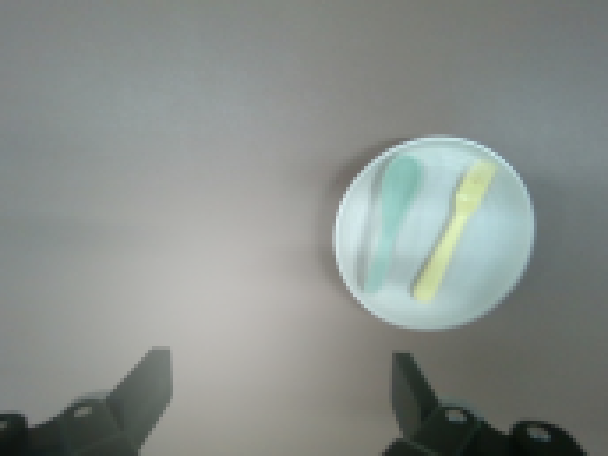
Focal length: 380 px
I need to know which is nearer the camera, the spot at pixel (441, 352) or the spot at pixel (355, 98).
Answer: The spot at pixel (355, 98)
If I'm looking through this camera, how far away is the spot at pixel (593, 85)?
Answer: 369mm
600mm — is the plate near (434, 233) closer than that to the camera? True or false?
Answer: True
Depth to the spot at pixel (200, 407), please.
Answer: 451mm
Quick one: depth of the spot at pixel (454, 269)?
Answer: 407mm
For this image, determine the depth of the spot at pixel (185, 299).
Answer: 422mm
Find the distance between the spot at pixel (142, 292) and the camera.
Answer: 421mm
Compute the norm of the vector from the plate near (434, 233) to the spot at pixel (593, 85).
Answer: 211mm
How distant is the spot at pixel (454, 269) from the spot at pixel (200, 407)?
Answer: 341mm
